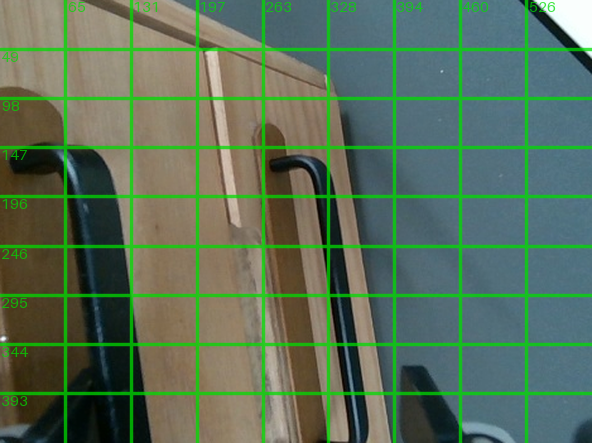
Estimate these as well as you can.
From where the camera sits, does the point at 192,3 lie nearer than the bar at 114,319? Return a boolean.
False

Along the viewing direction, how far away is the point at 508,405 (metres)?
0.346 m.

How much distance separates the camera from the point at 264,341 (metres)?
0.256 m.

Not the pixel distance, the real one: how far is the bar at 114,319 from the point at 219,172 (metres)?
0.122 m.

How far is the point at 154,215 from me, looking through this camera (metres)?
0.201 m.

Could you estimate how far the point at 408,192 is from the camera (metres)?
0.370 m.

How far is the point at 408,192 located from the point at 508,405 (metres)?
0.166 m.

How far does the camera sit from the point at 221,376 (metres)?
0.224 m.

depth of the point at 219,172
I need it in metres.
0.245 m.

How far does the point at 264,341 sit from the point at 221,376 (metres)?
0.037 m.

